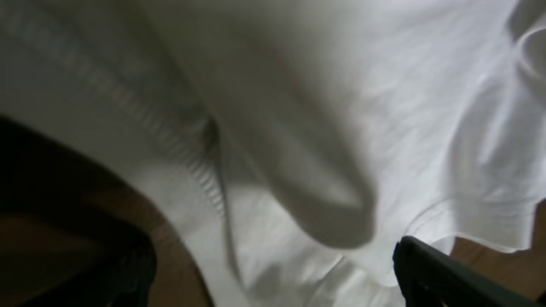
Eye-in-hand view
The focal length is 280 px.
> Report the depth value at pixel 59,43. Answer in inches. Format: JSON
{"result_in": 2.7}
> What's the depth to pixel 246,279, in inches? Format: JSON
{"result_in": 4.7}
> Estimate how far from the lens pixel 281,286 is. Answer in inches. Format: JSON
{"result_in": 5.2}
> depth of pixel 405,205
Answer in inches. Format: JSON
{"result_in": 5.8}
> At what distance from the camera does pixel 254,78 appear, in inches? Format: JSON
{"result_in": 3.6}
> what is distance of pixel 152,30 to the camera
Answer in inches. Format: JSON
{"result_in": 3.0}
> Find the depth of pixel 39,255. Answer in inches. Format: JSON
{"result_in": 3.3}
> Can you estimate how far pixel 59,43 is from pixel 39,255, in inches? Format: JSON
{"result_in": 2.5}
